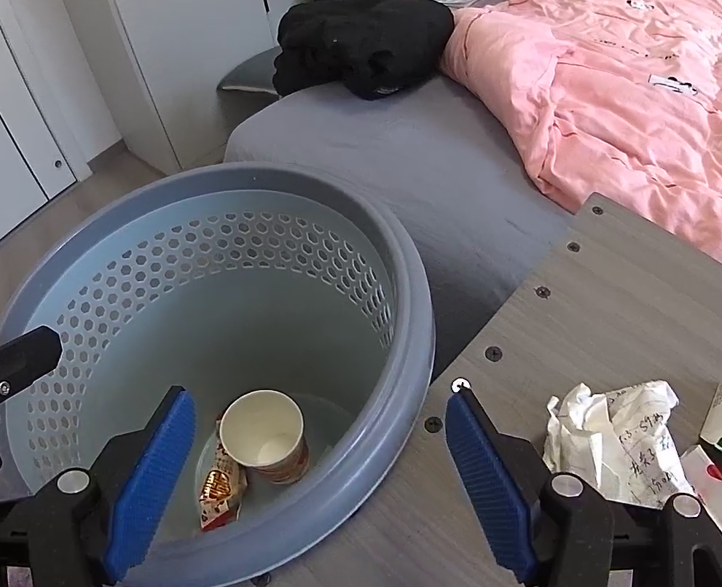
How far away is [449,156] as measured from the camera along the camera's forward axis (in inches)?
21.21

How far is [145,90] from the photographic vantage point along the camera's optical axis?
1161 mm

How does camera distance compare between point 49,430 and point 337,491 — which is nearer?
point 337,491

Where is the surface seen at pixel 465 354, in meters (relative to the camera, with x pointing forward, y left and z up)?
(0.208, -0.050, -0.029)

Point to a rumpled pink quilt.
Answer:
[707,98]

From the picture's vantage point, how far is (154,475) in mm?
84

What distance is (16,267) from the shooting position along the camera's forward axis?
1300 mm

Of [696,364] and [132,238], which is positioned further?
[132,238]

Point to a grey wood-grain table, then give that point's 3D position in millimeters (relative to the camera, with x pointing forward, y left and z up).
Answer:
(613, 302), at (214, -136, -6)

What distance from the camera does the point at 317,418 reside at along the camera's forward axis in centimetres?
42.3

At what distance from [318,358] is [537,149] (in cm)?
34.5

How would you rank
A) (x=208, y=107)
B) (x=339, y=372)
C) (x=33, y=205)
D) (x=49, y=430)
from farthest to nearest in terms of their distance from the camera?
1. (x=33, y=205)
2. (x=208, y=107)
3. (x=339, y=372)
4. (x=49, y=430)

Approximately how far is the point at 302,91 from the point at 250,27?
2.685 ft

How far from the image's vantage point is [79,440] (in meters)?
0.255

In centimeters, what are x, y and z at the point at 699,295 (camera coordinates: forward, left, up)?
(20.7, -19.9, -0.3)

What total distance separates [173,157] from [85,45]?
626mm

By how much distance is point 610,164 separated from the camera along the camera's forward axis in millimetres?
436

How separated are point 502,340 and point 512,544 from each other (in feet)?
0.477

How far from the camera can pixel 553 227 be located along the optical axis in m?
0.438
